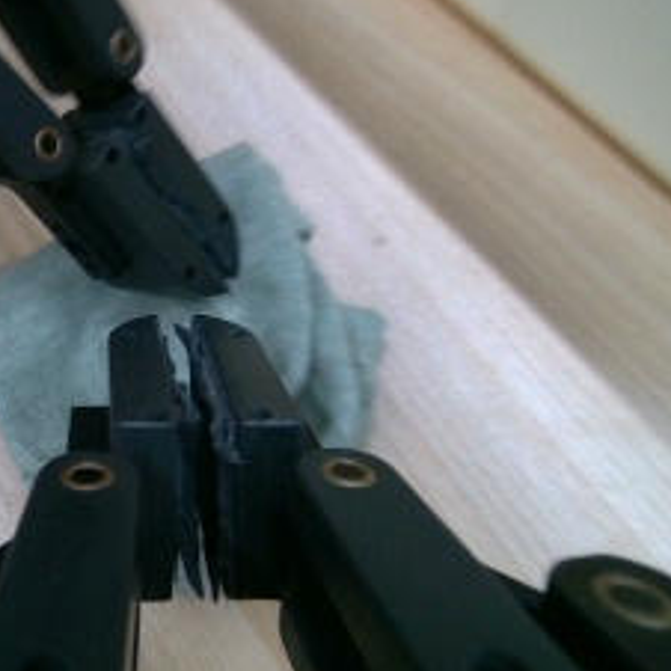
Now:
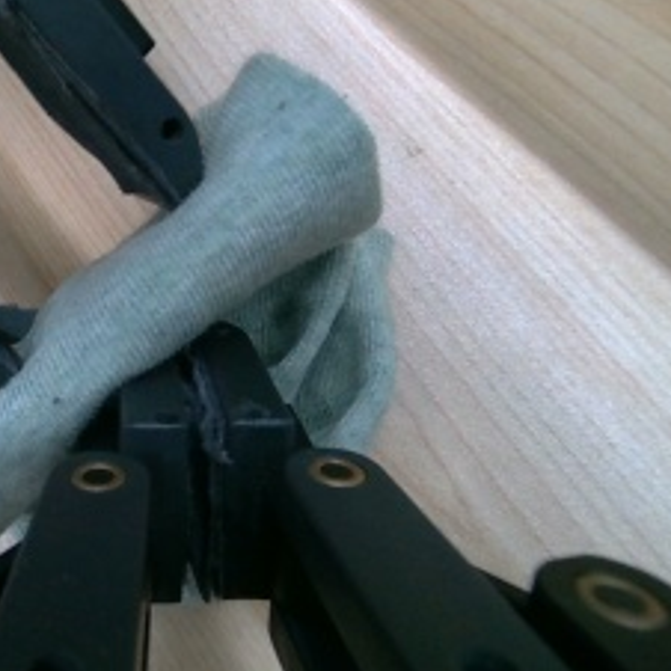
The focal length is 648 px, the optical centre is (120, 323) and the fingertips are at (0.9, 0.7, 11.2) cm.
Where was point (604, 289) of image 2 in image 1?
[526, 360]
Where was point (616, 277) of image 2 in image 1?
[534, 351]
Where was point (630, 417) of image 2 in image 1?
[545, 463]
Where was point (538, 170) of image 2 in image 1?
[474, 261]
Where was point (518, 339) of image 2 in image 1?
[461, 400]
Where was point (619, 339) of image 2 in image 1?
[536, 401]
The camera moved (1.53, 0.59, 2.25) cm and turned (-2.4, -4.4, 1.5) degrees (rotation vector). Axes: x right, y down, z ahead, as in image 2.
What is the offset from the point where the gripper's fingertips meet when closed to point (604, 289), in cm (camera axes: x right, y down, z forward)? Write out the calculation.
In image 1: (526, 360)
Lens distortion: small
Corrected for the turn = (526, 360) rotated by (2.4, 4.4, -1.5) degrees = (599, 322)
Disparity in y = 322 − 289 = 33 px
Pixels from centre = 322 − 323 = -1 px
Depth = (focal length × move down − pixels from centre × move ahead) / disparity = (648 × 0.59 − (-1) × 2.25) / 33 = (382.32 − (-2.25)) / 33 = 384.57 / 33 = 11.7 cm
Right of the camera = (x − centre x) × depth / focal length = (604 − 120) × 11.7 / 648 = 8.7 cm
Down from the camera = (y − centre y) × depth / focal length = (289 − 323) × 11.7 / 648 = -0.6 cm
Offset = (right, down, depth) − fingertips = (8.7, -0.6, 11.7) − (0.9, 0.7, 11.2) = (7.8, -1.3, 0.5) cm
Is that point where the fingertips would close? no
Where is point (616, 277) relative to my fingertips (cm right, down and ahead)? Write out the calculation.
In image 1: (534, 351)
Lens distortion: small
Corrected for the turn = (534, 351) rotated by (2.4, 4.4, -1.5) degrees = (608, 313)
Disparity in y = 313 − 277 = 36 px
Pixels from centre = 313 − 323 = -10 px
Depth = (focal length × move down − pixels from centre × move ahead) / disparity = (648 × 0.59 − (-10) × 2.25) / 36 = (382.32 − (-22.5)) / 36 = 404.82 / 36 = 11.2 cm
Right of the camera = (x − centre x) × depth / focal length = (616 − 120) × 11.2 / 648 = 8.6 cm
Down from the camera = (y − centre y) × depth / focal length = (277 − 323) × 11.2 / 648 = -0.8 cm
Offset = (right, down, depth) − fingertips = (8.6, -0.8, 11.2) − (0.9, 0.7, 11.2) = (7.7, -1.5, 0.0) cm
Is that point where the fingertips would close? no
